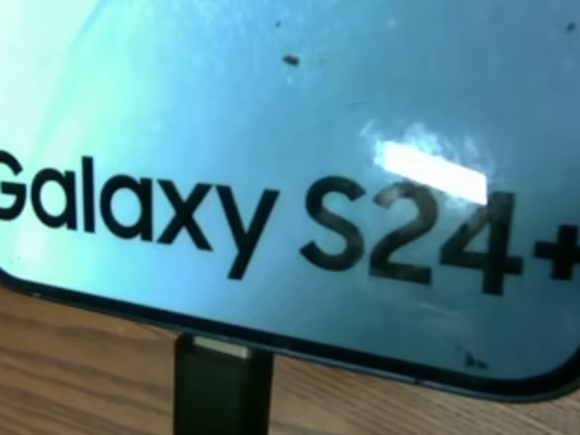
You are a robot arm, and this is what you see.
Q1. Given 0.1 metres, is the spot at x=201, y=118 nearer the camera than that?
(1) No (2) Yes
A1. 2

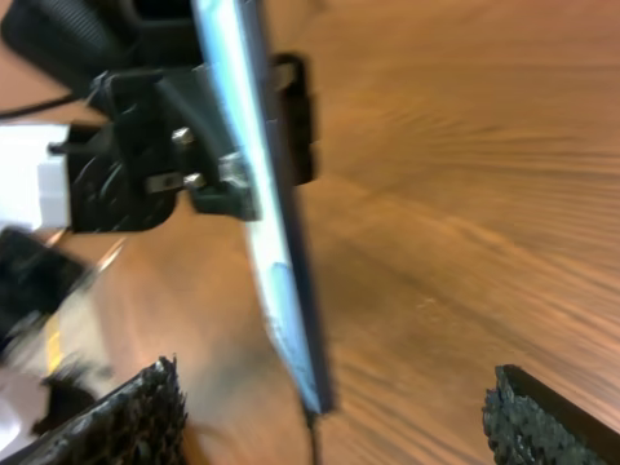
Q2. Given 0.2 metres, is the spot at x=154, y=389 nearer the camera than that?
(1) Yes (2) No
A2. 1

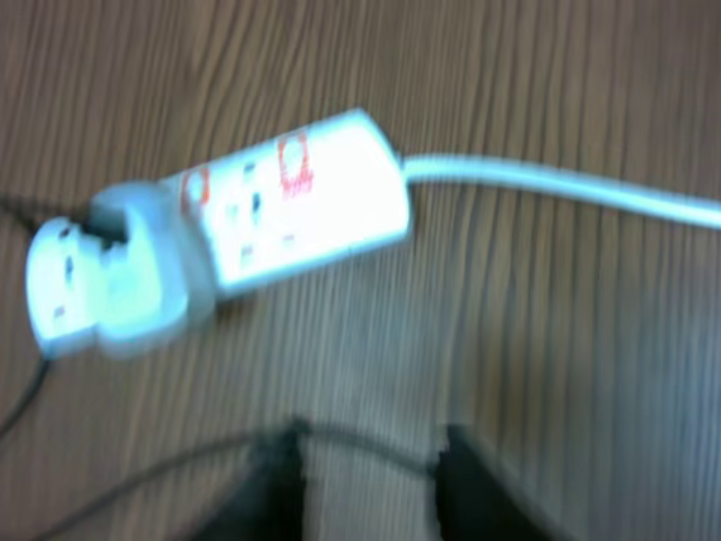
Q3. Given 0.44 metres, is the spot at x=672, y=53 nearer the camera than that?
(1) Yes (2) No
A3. 1

